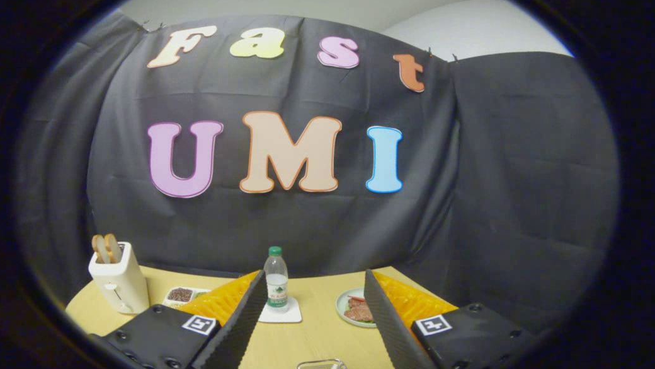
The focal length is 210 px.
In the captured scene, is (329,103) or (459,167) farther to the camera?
(459,167)

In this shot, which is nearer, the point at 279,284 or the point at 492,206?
the point at 279,284

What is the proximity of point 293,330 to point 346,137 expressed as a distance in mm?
720

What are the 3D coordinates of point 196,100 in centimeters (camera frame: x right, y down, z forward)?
(-46.9, -35.5, 57.8)

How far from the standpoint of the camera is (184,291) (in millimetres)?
402

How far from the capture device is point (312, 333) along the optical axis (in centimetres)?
36.1

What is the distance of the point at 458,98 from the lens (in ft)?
2.725

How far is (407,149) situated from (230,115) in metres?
0.709

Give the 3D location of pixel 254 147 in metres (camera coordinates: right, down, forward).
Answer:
(-0.244, -0.145, 0.657)

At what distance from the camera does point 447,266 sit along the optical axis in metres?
0.820

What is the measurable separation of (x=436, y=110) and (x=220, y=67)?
97.7 cm

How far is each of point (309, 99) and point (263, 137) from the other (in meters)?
0.234

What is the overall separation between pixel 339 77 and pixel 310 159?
1.350 feet

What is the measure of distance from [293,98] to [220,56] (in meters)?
0.392

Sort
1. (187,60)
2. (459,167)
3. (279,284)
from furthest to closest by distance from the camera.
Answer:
1. (459,167)
2. (187,60)
3. (279,284)

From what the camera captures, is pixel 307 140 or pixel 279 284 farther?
pixel 307 140

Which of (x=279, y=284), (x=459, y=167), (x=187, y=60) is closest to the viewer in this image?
(x=279, y=284)

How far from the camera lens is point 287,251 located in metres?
0.693

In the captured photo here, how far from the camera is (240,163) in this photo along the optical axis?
0.643 metres

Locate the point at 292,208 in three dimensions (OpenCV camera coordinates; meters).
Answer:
(-0.120, 0.094, 0.698)

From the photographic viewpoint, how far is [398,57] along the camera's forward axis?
80.7 centimetres

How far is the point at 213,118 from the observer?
60.5 centimetres

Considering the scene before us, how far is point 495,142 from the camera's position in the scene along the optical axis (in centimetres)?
65.8
